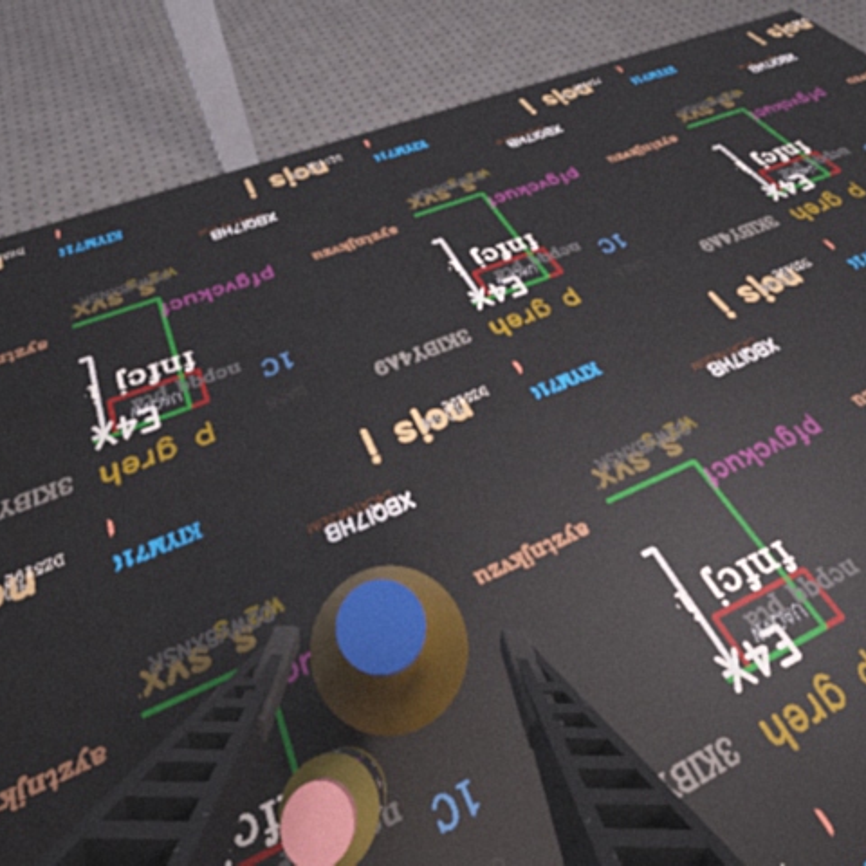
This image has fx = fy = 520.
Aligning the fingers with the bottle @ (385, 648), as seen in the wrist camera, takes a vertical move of 0.5 cm down.
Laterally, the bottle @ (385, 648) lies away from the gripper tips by 0.5 cm to the left.
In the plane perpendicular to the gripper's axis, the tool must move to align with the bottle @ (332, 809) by 2.8 cm to the left and 9.7 cm down.
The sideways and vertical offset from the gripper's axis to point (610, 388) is 17.0 cm to the right and 5.3 cm up.
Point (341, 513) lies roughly 22.0 cm from the fingertips.
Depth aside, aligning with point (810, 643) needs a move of 26.1 cm to the right and 9.7 cm down.
